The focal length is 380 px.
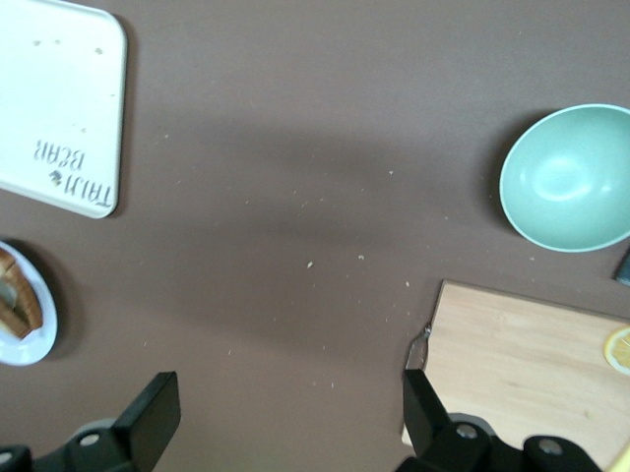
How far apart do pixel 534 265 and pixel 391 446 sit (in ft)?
1.023

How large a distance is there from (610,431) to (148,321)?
0.615 meters

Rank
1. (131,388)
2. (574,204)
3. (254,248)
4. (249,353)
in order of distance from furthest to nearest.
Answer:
(131,388) > (249,353) > (254,248) > (574,204)

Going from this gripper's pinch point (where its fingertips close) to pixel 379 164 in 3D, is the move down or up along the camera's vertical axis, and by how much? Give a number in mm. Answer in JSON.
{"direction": "up", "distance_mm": 142}

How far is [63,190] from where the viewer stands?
0.544m

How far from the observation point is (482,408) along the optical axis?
46.3cm

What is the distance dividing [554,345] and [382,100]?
332mm

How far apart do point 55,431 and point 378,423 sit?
611 mm

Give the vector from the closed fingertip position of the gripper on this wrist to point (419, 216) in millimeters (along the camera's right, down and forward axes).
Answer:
(127, -83, 268)

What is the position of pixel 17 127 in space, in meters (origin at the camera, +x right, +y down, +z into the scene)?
(-0.426, -0.157, 0.536)

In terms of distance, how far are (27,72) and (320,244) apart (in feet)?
1.505

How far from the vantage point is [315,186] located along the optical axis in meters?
0.453

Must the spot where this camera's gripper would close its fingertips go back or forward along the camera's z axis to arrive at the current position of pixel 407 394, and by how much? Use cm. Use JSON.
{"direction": "back", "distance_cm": 2.2}

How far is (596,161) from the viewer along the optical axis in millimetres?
360

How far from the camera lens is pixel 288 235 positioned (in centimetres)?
47.8

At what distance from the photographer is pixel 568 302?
0.417 m

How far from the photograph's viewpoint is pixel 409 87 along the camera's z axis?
1.307ft

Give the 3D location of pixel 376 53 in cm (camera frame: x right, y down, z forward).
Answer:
(6.2, -19.3, 39.7)

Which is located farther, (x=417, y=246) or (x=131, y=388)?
(x=131, y=388)

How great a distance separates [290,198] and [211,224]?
118 millimetres

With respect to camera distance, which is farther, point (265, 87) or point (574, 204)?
point (265, 87)

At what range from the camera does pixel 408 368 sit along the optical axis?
0.480m

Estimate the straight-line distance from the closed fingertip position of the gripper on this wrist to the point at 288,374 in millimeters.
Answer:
394

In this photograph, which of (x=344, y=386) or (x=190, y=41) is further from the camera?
(x=344, y=386)

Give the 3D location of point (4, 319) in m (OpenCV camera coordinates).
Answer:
(-0.465, 0.121, 0.561)

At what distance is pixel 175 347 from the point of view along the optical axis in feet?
1.882

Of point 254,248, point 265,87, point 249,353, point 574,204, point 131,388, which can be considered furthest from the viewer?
point 131,388
